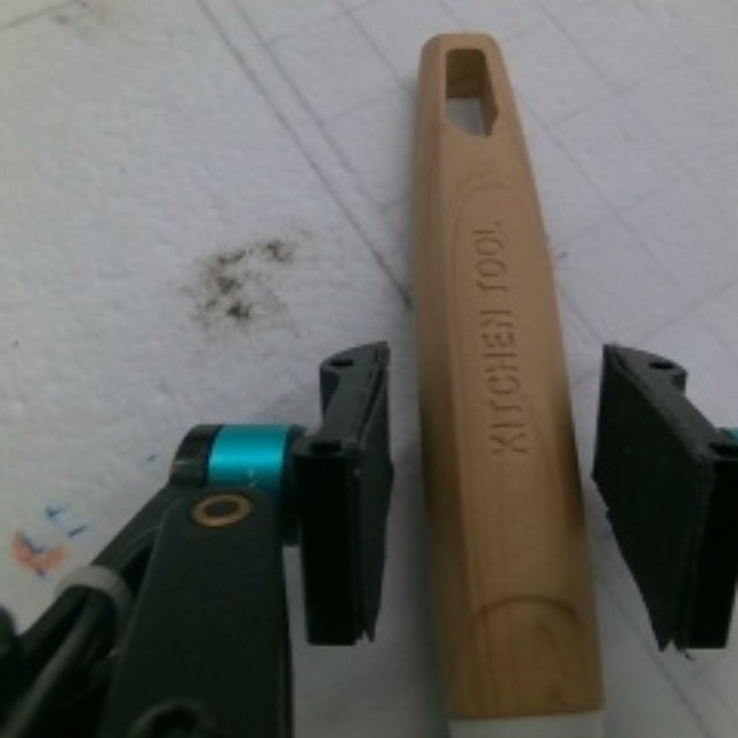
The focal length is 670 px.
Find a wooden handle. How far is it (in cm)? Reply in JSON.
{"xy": [508, 545], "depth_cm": 7.8}
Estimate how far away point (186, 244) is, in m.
0.13
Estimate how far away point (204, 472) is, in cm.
7.6
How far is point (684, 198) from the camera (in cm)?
13.7
